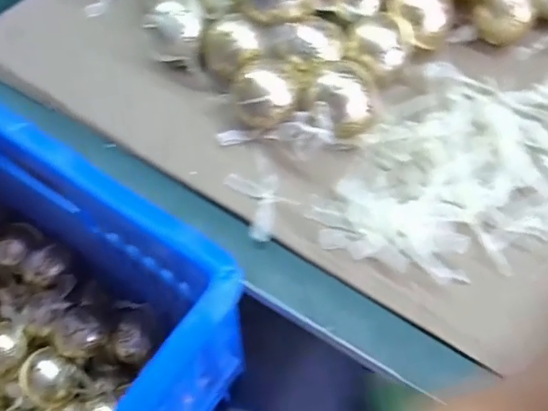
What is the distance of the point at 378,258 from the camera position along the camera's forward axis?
0.374m

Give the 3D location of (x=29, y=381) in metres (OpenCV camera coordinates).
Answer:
(-0.255, 0.184, 0.559)

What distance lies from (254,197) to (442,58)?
0.719 ft

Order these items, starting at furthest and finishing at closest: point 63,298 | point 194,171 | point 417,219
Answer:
1. point 63,298
2. point 194,171
3. point 417,219

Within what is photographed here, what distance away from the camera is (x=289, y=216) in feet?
1.303

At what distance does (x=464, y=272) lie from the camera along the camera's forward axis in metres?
0.375

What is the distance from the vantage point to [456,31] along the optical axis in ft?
1.503

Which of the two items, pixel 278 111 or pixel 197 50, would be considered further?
pixel 197 50

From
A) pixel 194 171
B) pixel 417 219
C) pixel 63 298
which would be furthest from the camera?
pixel 63 298

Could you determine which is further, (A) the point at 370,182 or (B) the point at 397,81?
(B) the point at 397,81

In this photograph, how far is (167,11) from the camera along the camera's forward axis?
0.447 m

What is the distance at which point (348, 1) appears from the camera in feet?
1.516

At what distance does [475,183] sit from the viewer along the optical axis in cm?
39.7

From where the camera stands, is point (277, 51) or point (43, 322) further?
point (43, 322)

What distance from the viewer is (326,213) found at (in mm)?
393

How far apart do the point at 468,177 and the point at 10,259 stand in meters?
0.522

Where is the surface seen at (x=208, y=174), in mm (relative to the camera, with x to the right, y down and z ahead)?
(-53, -24, 426)

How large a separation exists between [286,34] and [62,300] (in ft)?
1.195

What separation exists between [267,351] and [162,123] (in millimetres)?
242

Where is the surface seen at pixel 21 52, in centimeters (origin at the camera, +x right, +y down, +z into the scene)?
(-22.7, -13.8, 48.3)

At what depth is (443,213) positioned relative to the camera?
384 mm

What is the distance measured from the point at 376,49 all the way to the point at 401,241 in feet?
0.530

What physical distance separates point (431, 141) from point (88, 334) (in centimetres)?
39.9
